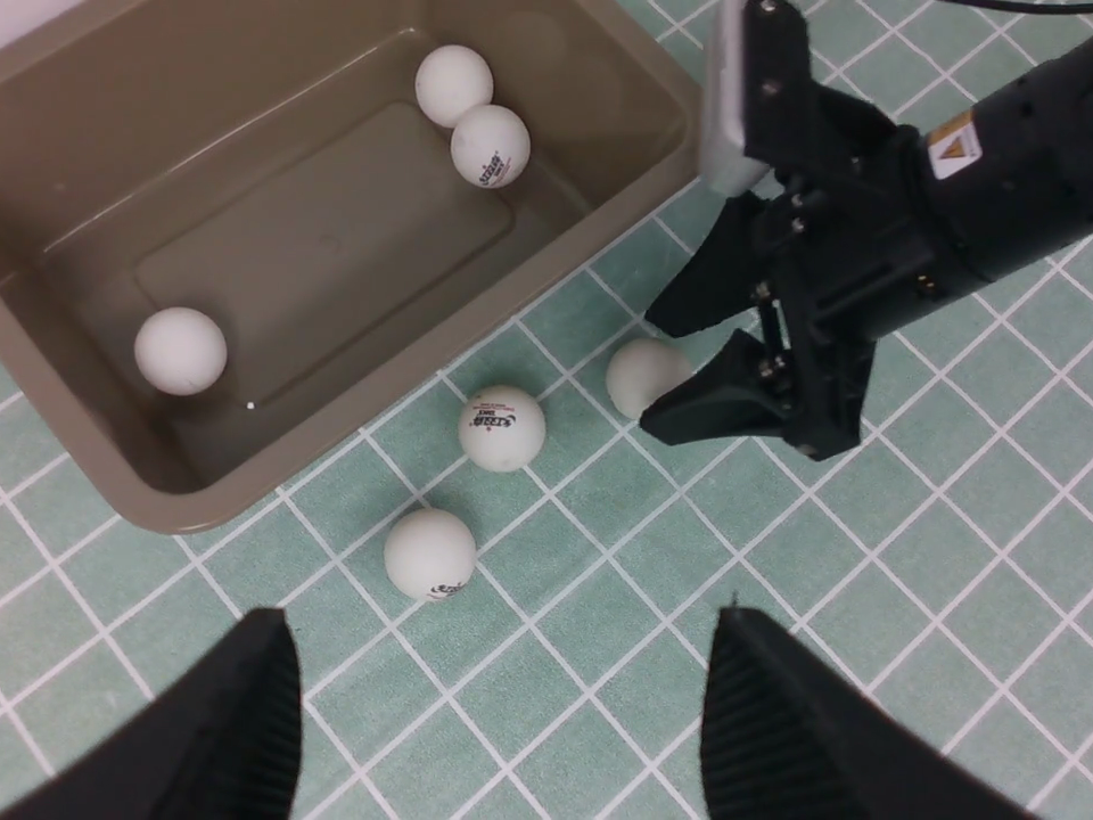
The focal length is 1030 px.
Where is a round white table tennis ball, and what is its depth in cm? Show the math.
Pixel: (429, 554)
Edge pixels: (384, 555), (476, 555)
Size in pixels = 476 − 384 = 92 px
True size ≈ 3.9 cm
Distance = focal length × true size / size in pixels = 1030 × 3.9 / 92 = 43.7 cm
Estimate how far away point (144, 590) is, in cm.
45.7
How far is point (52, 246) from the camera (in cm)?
50.6
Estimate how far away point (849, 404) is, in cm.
35.8
